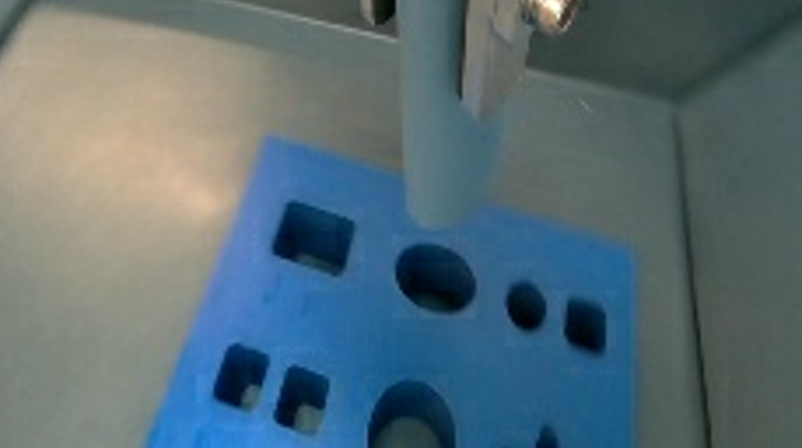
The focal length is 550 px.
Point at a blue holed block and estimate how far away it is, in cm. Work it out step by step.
Location: (362, 400)
Endpoints: (176, 369), (632, 369)
Span in pixels = 632 - 176 = 456 px
True span: about 23.5 cm
Depth = focal length * true span / span in pixels = 550 * 23.5 / 456 = 28.3 cm
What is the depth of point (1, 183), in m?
0.37
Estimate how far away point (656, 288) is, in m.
0.36
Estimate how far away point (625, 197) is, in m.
0.40
